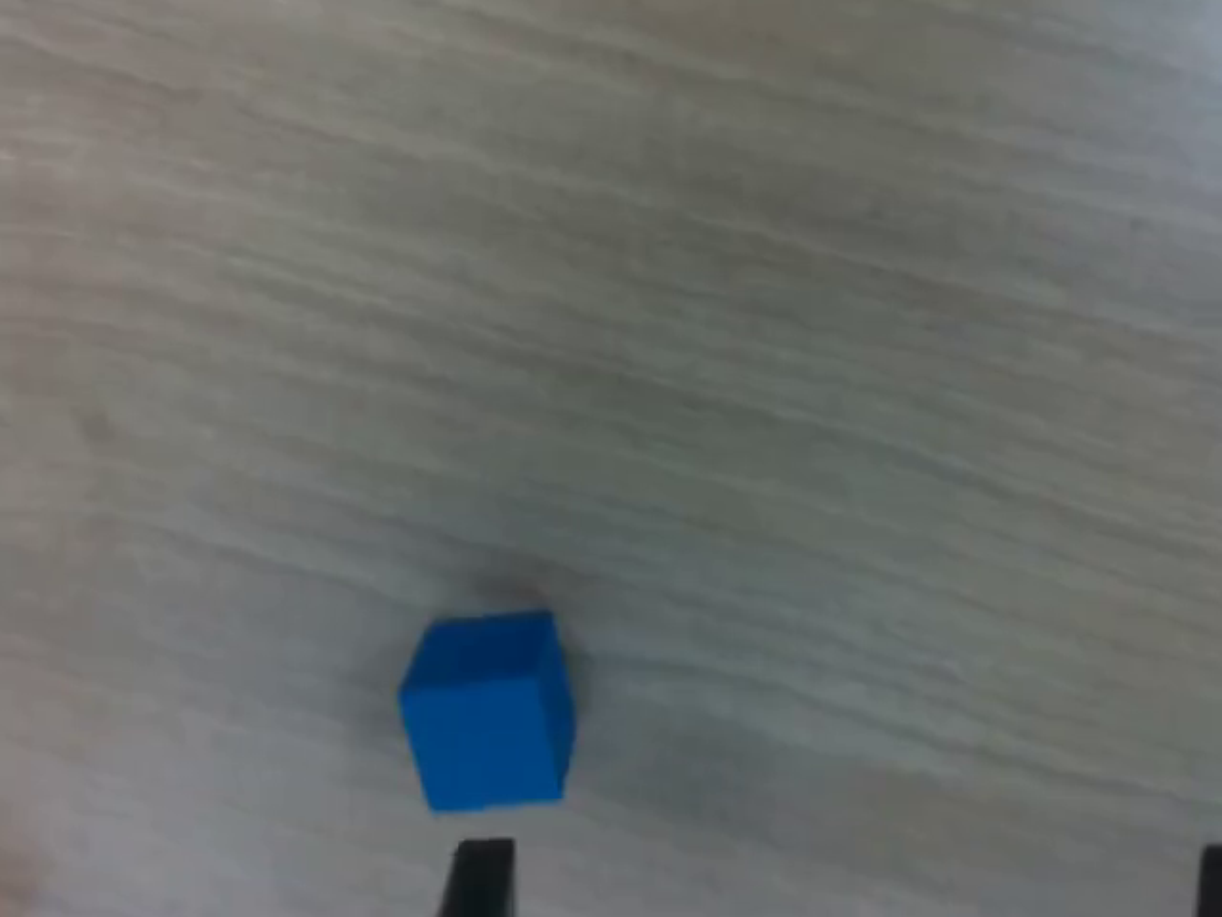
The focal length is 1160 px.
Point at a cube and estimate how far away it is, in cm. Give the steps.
Pixel: (485, 702)
Endpoints: (476, 618), (499, 805)
Size in pixels = √((499 - 476)² + (805 - 618)²) = 188 px
Real size ≈ 3.5 cm
Distance from the camera = focal length · real size / size in pixels = 1160 · 3.5 / 188 = 21.6 cm
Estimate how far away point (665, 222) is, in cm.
20.1
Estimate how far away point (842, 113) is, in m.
0.193
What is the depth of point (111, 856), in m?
0.252
